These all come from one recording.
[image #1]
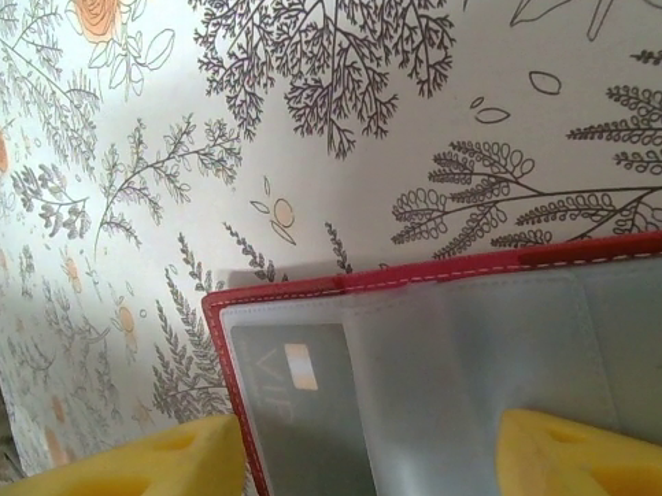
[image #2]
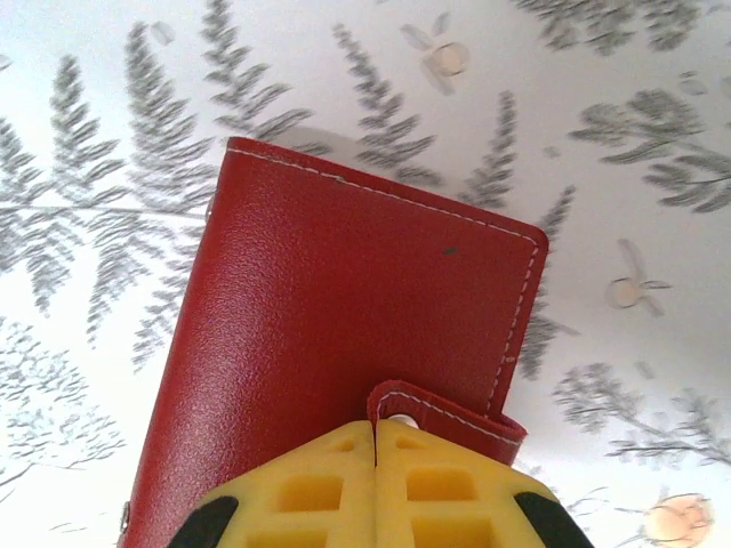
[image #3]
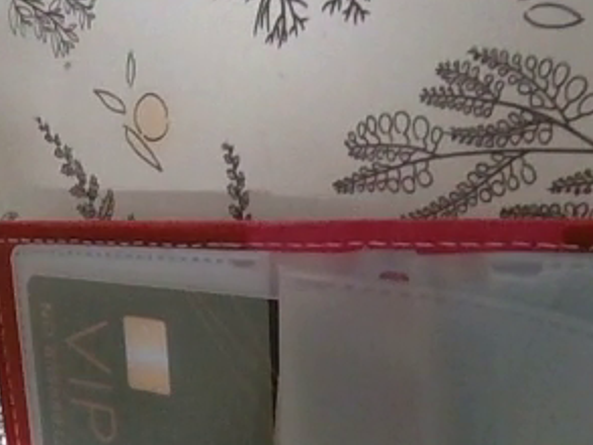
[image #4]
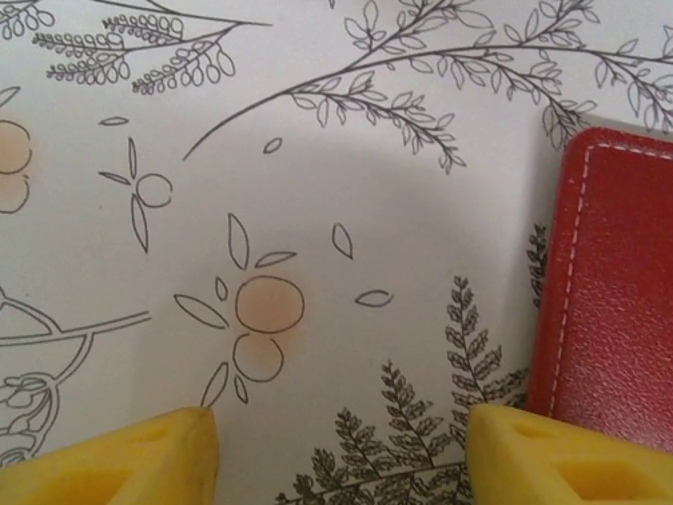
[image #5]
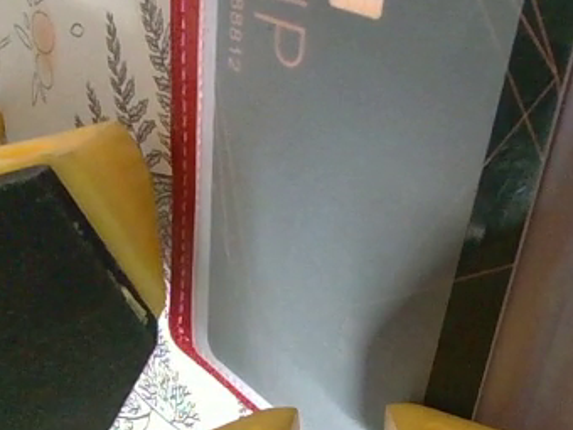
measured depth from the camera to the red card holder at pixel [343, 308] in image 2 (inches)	3.9
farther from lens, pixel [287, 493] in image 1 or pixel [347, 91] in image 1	pixel [287, 493] in image 1
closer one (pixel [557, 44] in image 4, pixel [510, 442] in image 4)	pixel [510, 442] in image 4
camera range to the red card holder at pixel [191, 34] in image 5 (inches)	4.7
